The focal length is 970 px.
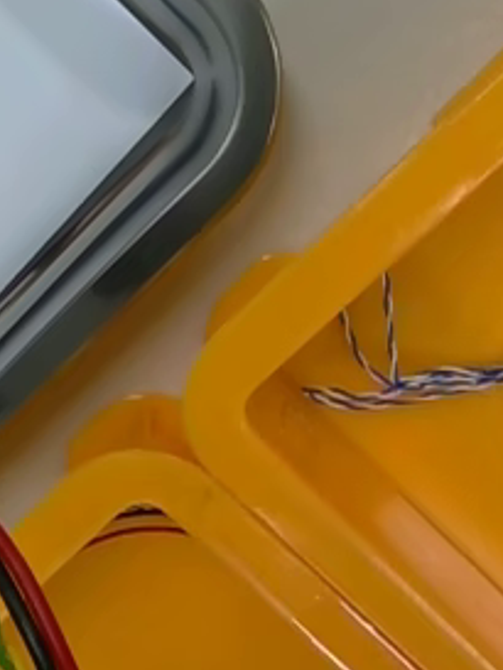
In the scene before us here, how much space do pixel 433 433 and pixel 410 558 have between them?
0.05 meters

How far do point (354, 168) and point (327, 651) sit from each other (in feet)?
0.44

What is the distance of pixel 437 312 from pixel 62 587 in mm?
148

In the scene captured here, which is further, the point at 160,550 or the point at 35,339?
the point at 160,550

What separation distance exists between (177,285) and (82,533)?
3.37 inches

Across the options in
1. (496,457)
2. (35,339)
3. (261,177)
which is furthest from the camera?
(496,457)

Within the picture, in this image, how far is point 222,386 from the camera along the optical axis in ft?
0.76

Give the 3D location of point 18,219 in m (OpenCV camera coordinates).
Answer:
(-0.068, -0.034, 0.279)

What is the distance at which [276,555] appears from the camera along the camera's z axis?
0.24m

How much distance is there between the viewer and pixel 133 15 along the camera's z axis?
266 millimetres

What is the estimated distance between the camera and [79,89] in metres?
0.27

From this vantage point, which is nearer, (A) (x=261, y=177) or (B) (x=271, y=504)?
(B) (x=271, y=504)

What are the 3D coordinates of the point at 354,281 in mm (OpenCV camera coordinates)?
(23, -12, 227)

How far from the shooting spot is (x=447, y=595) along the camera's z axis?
27.8cm

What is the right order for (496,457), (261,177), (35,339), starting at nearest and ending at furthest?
1. (35,339)
2. (261,177)
3. (496,457)

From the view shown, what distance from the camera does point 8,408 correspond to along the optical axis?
0.878 feet

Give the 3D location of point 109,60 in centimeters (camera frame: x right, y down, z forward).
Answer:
(-3.9, -7.6, 26.9)

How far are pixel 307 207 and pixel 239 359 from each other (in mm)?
75

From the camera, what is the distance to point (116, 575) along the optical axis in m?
0.31

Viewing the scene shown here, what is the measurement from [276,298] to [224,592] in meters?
0.13

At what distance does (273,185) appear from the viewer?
28.6 cm

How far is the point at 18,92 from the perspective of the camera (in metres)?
0.27

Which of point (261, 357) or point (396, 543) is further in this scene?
point (396, 543)
